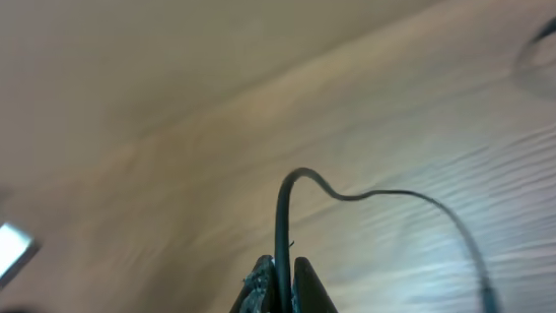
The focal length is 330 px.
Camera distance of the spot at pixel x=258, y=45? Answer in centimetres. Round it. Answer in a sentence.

Along the camera's viewing axis, the spot at pixel x=258, y=45 is 55 centimetres out.

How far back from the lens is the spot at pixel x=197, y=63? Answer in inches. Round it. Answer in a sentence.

From the lens, the spot at pixel x=197, y=63 is about 23 inches away.

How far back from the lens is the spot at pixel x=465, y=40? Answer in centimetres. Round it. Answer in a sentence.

Seen from the camera, the spot at pixel x=465, y=40 lies at a depth of 45 centimetres.

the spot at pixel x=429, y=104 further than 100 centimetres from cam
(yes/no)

No.

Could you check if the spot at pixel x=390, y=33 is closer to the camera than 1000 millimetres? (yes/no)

Yes.

